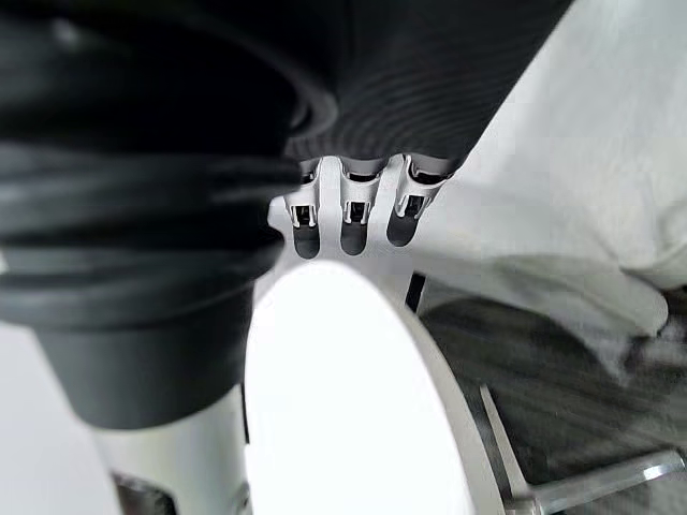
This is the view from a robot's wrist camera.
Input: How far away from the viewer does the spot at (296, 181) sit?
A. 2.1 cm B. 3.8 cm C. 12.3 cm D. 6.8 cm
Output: D
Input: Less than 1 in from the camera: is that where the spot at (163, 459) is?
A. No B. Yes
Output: A
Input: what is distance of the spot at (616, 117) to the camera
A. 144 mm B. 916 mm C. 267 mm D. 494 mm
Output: C
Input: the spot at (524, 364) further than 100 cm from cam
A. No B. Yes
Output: A
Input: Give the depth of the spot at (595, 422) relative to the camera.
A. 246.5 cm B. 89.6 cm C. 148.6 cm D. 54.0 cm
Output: D
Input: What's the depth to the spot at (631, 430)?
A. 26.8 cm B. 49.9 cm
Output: B
